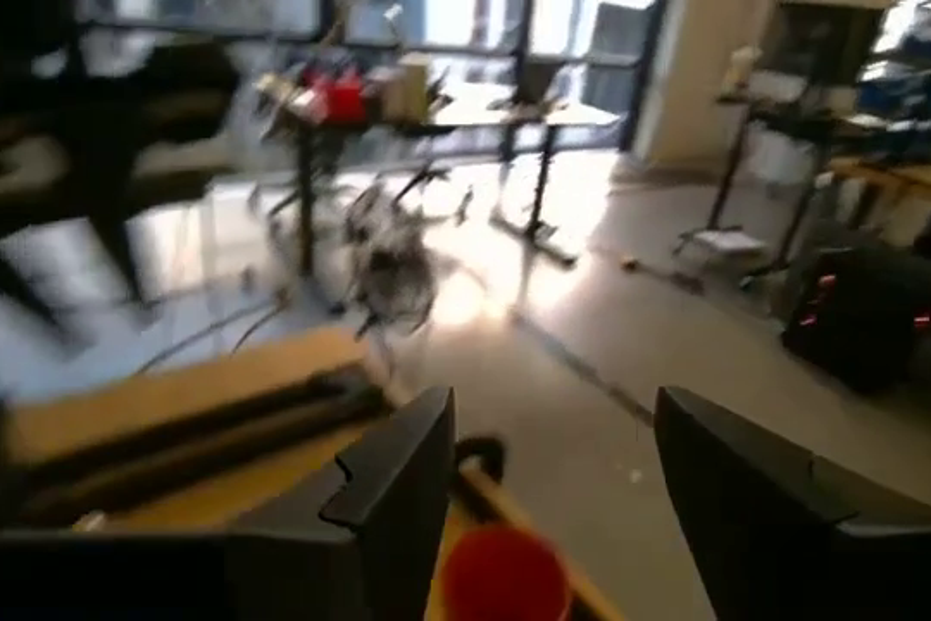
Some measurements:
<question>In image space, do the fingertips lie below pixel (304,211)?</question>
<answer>yep</answer>
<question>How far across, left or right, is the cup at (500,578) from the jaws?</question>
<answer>left: 0.017 meters</answer>
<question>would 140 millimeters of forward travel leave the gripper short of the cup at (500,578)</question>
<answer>yep</answer>
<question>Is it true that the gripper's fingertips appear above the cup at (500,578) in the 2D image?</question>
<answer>yep</answer>
